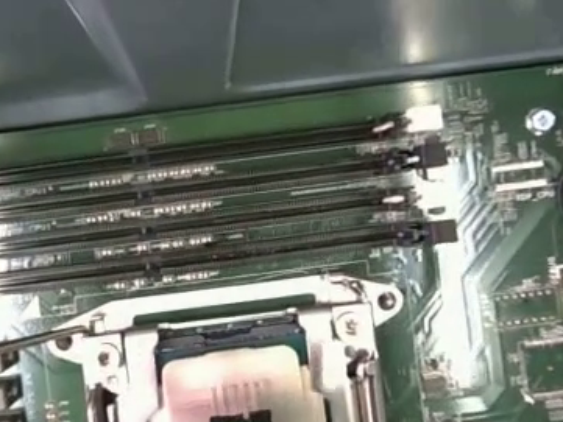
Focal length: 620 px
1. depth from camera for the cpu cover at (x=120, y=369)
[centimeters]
Depth: 17.2cm.
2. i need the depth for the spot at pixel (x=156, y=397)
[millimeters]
171mm, roughly.
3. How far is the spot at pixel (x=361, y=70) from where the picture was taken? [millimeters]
About 173mm.
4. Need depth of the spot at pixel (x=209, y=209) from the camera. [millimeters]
I'd estimate 178mm.
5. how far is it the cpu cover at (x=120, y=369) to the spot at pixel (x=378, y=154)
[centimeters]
I get 9.5cm.
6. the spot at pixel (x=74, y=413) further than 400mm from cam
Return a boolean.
False
